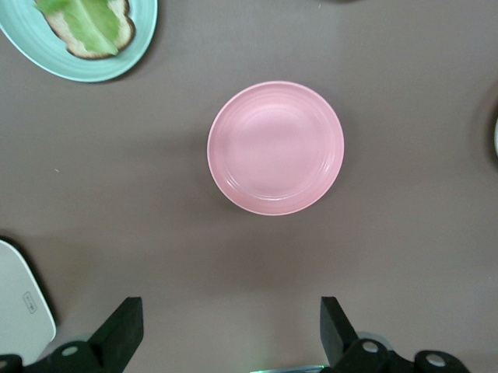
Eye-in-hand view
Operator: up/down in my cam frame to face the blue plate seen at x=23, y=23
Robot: up
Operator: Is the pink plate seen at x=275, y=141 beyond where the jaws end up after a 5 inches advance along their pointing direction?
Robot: yes
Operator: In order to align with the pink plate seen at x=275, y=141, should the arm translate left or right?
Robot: right
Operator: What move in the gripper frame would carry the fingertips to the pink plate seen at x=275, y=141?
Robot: right: 1.8 inches; up: 4.3 inches; forward: 11.5 inches
